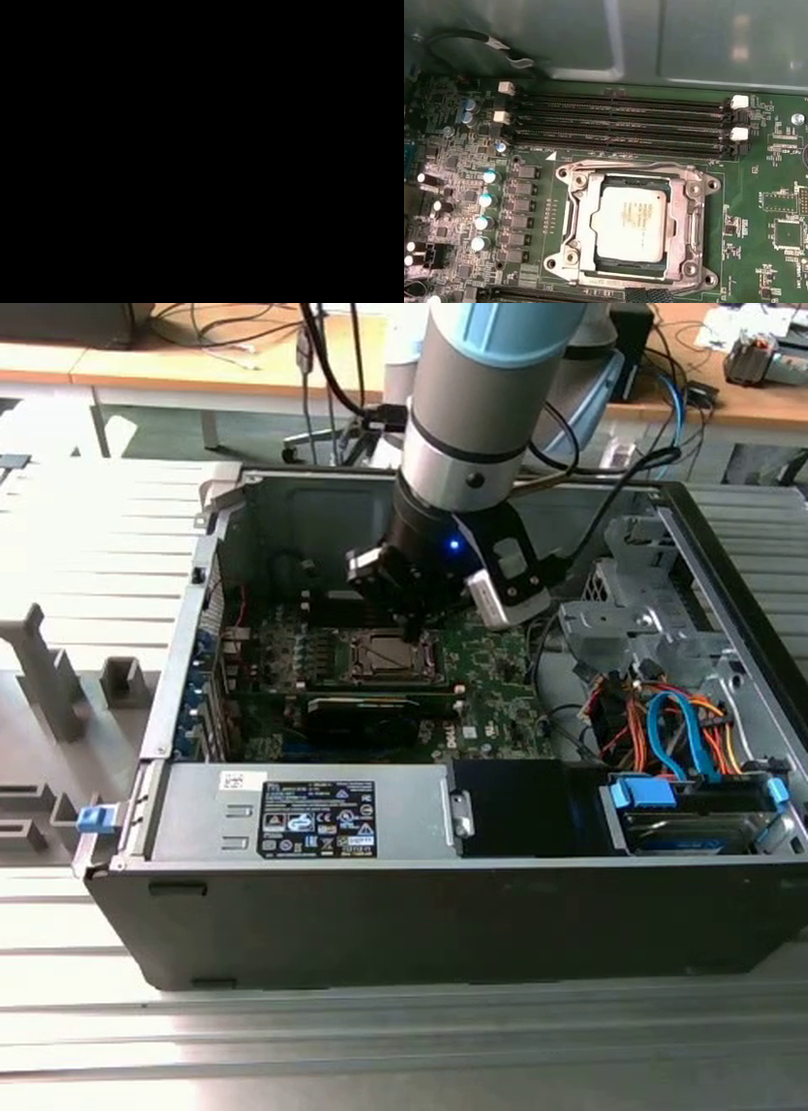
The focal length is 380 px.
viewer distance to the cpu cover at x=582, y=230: 0.231 m.
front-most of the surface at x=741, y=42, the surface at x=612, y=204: The surface at x=741, y=42.
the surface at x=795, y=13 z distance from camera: 0.165 m.
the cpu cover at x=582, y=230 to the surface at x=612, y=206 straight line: 0.023 m.
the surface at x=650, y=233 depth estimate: 0.224 m.
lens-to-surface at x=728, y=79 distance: 0.237 m.
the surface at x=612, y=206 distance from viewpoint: 0.231 m.
